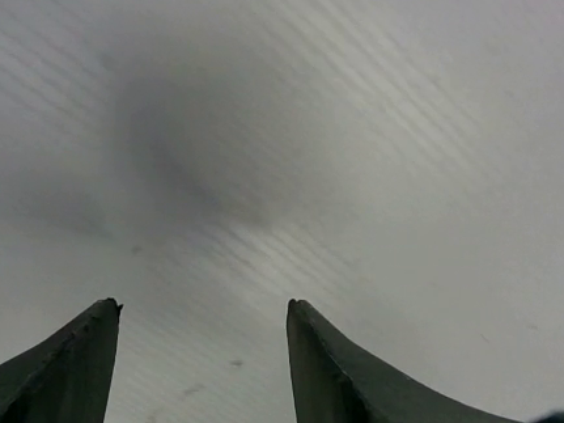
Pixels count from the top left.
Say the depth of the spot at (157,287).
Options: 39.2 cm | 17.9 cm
17.9 cm
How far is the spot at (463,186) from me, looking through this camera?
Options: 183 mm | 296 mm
183 mm
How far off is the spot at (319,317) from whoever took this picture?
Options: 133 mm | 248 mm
133 mm
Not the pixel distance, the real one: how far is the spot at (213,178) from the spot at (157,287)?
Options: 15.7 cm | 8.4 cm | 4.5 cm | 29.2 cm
4.5 cm
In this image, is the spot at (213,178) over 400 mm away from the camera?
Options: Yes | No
No
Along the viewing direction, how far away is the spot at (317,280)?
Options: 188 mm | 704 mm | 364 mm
188 mm
